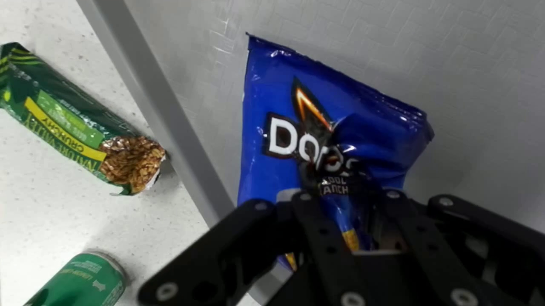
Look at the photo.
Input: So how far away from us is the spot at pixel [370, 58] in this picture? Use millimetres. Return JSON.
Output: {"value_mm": 187}
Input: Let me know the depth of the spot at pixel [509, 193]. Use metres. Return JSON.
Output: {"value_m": 0.21}
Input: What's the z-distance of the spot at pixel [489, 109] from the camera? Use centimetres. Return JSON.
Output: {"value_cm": 19}
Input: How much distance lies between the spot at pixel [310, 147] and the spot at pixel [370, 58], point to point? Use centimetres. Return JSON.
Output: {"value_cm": 8}
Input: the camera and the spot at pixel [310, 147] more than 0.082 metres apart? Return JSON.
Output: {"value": true}
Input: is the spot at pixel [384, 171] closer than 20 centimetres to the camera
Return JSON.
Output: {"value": true}
